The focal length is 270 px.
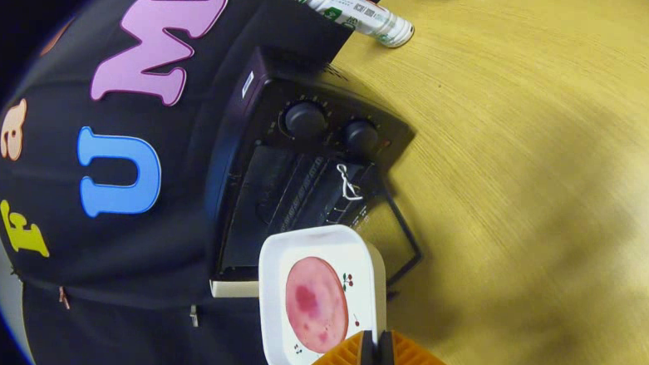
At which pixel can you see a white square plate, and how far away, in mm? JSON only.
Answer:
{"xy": [279, 279], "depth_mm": 221}

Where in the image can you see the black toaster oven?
(292, 155)

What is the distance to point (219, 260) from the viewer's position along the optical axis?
35.6 cm

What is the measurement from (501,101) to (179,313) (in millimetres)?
1058

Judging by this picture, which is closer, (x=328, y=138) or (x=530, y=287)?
(x=530, y=287)

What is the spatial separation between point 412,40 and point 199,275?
1.056 metres

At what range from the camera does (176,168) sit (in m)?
0.755

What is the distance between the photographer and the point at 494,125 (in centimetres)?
23.5

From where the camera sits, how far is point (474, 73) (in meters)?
0.264

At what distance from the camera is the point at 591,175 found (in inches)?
5.53

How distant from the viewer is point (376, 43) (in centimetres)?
46.2

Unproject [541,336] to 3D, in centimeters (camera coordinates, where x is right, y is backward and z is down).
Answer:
(18.2, -14.1, 14.8)

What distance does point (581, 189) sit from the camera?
148mm

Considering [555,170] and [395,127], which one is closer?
[555,170]

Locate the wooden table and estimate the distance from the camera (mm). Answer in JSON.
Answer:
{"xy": [574, 188], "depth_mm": 153}

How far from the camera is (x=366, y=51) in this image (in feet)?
1.590

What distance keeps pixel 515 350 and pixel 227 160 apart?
36.2cm

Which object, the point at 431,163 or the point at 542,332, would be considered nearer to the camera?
the point at 542,332

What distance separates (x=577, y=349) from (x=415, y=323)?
0.197 meters

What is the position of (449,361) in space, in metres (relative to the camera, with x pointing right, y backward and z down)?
(0.130, -0.215, 0.226)
